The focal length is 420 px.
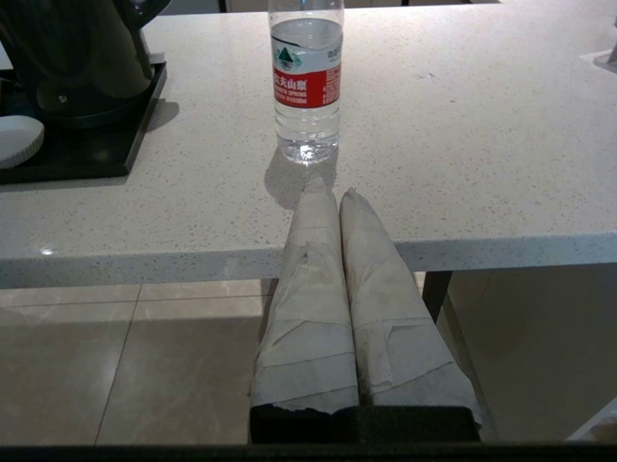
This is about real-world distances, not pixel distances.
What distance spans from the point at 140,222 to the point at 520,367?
3.026ft

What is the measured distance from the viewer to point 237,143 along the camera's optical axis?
16.00 inches

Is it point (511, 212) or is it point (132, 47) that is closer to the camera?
point (511, 212)

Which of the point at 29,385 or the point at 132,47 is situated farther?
the point at 29,385

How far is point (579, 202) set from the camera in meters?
0.336

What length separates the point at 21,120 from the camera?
1.392 ft

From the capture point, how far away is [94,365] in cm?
120.1

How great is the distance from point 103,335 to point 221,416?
46.7 centimetres

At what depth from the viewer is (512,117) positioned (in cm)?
43.6

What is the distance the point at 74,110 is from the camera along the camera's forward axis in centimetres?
42.8

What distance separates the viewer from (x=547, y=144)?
0.398m

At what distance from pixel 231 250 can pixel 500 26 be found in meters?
0.558

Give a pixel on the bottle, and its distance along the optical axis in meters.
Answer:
[306,83], 0.339 meters

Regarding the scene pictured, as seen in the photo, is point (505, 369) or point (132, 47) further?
point (505, 369)

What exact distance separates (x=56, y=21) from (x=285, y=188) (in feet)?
0.883

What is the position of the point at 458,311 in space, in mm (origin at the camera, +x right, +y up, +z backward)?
(458, -248, -1275)

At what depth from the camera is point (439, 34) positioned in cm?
59.9

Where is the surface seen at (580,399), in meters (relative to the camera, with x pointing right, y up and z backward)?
(0.492, -0.306, -0.752)
